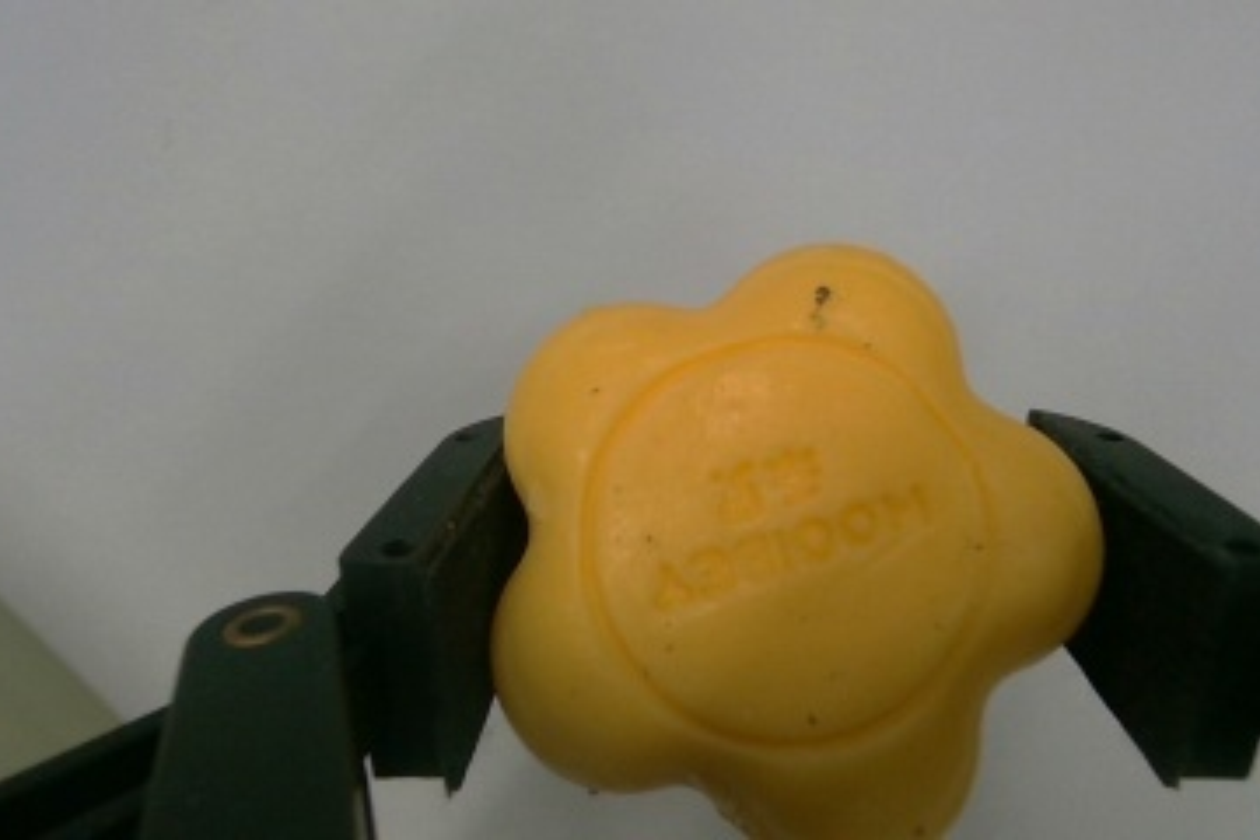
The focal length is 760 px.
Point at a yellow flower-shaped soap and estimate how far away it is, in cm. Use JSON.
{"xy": [813, 551], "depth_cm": 6.4}
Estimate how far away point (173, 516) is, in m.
0.147
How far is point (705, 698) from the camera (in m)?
0.063
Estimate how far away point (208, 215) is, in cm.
16.2
